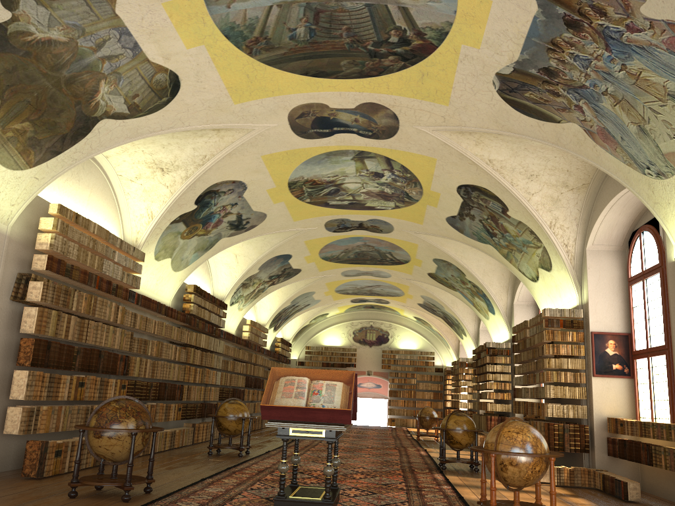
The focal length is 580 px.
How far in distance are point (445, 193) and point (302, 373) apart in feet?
28.3

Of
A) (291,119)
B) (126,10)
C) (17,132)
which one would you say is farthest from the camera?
(291,119)

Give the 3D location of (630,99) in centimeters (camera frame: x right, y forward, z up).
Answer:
(417, 832, 236)

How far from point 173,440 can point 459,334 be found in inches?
763

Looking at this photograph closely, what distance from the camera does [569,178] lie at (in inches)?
505

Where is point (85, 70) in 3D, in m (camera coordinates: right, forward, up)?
(-3.98, 9.23, 3.06)

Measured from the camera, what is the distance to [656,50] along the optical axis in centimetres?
732

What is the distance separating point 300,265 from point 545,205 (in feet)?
42.9

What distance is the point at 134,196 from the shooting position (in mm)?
14262

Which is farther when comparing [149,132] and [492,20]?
[149,132]

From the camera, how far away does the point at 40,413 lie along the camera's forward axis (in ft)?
33.9

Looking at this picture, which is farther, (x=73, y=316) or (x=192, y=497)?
(x=73, y=316)

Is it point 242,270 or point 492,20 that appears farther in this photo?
point 242,270

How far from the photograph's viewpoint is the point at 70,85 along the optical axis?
9306 mm

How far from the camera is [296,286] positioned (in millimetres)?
28786

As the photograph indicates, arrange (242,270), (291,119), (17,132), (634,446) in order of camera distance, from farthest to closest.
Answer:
(242,270)
(291,119)
(634,446)
(17,132)

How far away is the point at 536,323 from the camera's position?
47.6 ft

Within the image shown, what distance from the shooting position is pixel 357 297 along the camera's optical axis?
34.6 m

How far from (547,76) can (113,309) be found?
9873 millimetres

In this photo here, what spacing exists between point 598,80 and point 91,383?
35.6 feet

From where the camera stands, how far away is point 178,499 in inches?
333

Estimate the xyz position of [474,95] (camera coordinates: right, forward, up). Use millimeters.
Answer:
(2500, 10630, 3072)

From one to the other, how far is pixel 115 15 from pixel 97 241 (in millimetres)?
5097
